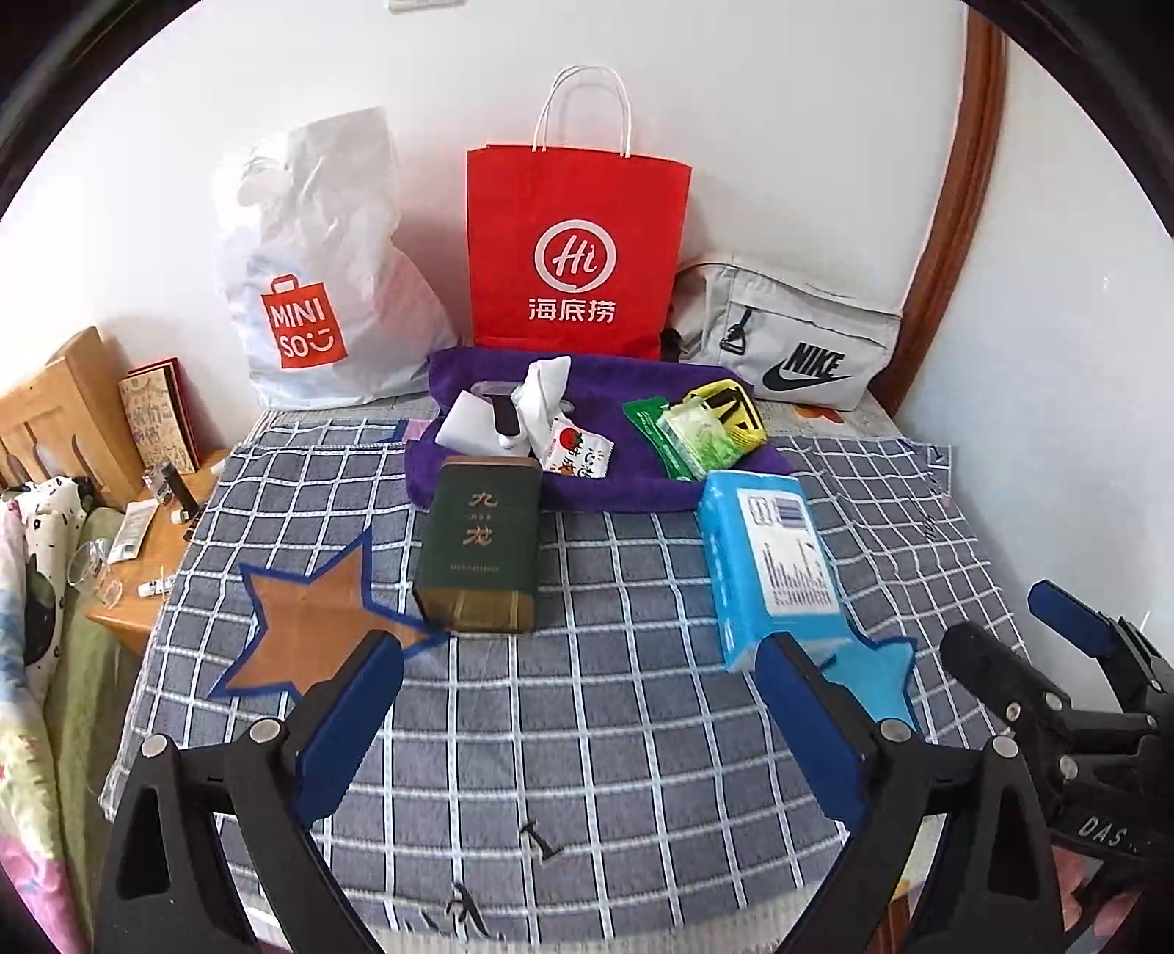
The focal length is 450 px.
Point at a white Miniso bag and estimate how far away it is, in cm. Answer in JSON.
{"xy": [316, 294], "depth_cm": 32.6}
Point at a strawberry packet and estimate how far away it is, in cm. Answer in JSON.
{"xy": [580, 452], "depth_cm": 40.8}
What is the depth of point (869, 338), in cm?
49.7
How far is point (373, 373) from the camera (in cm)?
42.3
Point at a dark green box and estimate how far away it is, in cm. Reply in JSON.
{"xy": [478, 547], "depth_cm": 28.6}
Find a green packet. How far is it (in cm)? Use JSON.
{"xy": [690, 437], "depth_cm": 40.9}
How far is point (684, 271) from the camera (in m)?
0.500
